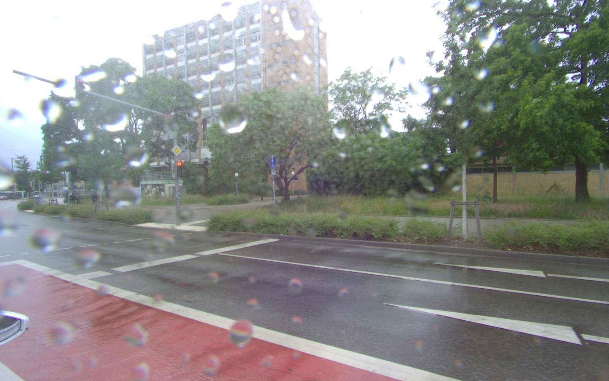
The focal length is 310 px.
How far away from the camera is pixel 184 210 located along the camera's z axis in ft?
77.5

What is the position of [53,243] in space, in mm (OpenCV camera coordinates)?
(-8213, 1483, 10186)

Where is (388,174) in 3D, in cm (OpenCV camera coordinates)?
(699, -173, 2608)

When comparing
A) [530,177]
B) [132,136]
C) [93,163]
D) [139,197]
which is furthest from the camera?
[132,136]

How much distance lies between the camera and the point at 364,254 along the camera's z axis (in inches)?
386

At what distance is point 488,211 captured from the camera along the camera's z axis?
45.6ft

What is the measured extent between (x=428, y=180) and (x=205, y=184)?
107 ft

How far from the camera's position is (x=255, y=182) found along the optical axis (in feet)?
155

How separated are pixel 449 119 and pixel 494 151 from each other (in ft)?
22.8

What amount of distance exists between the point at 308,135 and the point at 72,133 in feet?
131

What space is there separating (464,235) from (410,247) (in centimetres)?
162

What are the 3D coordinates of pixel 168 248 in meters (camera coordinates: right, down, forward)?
(-3.99, 1.47, 9.13)

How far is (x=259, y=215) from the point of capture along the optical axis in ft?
41.9

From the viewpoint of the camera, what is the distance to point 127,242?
1020 centimetres

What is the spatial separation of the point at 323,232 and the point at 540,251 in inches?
229

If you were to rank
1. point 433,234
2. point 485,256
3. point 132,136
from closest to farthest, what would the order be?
1. point 485,256
2. point 433,234
3. point 132,136

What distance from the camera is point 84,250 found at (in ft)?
29.1

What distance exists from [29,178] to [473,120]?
53.0 metres

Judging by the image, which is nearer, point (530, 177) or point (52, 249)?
point (52, 249)

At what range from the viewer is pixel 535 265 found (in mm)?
6831

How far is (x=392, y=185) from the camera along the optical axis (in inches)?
900

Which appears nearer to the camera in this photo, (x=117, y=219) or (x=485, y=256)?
(x=485, y=256)

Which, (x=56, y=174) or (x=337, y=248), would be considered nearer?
(x=337, y=248)
